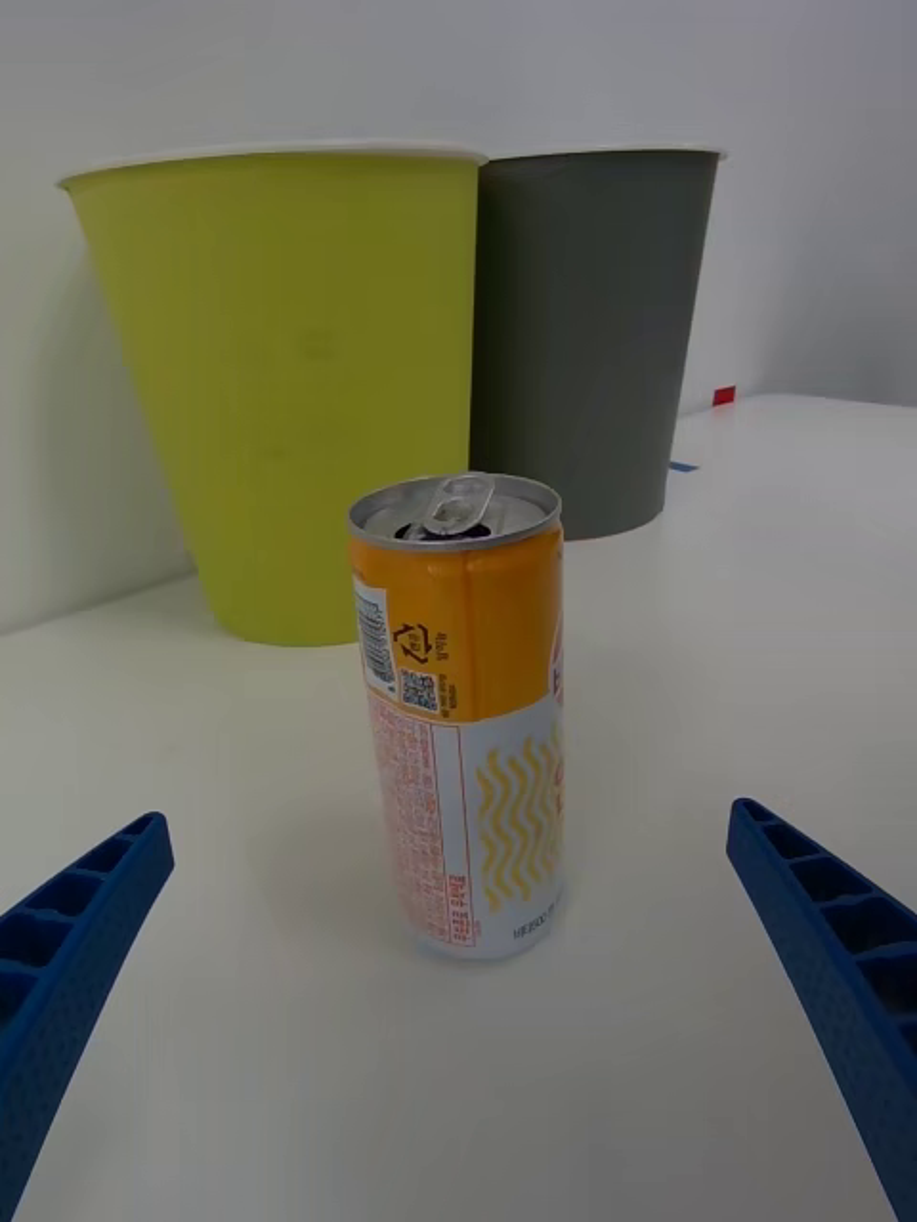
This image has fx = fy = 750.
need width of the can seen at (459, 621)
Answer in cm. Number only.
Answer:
4.9
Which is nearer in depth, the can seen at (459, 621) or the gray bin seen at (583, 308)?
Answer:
can
